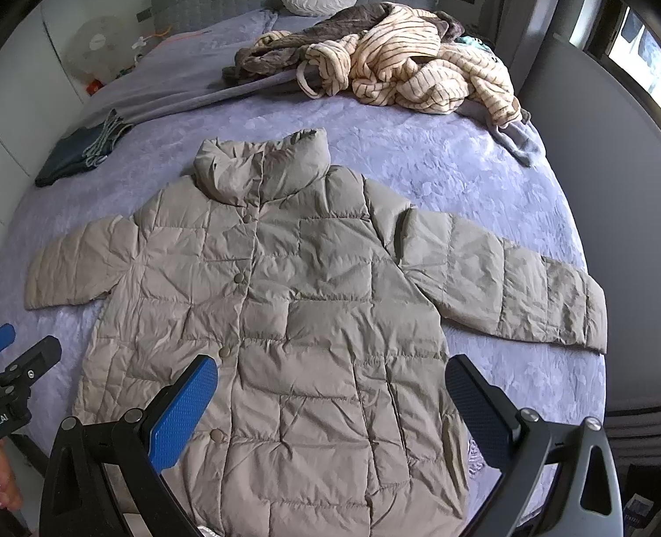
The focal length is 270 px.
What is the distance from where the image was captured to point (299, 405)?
25.1cm

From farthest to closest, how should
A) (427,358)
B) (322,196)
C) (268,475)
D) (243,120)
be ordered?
(243,120) > (322,196) > (427,358) > (268,475)

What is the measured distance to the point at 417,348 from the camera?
282 millimetres

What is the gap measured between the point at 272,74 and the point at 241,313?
55.3 centimetres

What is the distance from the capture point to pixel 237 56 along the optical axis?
0.47 metres

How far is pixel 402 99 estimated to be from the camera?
0.54 meters

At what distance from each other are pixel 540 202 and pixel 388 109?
0.40 meters

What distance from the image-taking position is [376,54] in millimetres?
447

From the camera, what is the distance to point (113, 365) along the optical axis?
267 millimetres

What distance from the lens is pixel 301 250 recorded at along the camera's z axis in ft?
1.16

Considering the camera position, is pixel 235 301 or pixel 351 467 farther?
pixel 235 301

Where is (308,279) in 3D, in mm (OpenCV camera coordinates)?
(-27, 13, 329)

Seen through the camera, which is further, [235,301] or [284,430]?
[235,301]

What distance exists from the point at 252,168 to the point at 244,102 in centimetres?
33.5

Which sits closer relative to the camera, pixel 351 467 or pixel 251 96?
pixel 351 467

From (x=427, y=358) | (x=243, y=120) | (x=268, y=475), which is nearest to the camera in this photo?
(x=268, y=475)

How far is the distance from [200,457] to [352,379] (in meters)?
0.19

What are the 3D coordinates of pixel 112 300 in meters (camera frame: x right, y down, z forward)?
(-0.338, 0.047, 0.312)

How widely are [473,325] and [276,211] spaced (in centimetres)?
31.6

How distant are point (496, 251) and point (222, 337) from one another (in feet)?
1.30

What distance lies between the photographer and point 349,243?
0.34m

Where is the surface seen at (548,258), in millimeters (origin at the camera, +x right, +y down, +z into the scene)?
(377, -21, 350)

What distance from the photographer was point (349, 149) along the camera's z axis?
464 mm
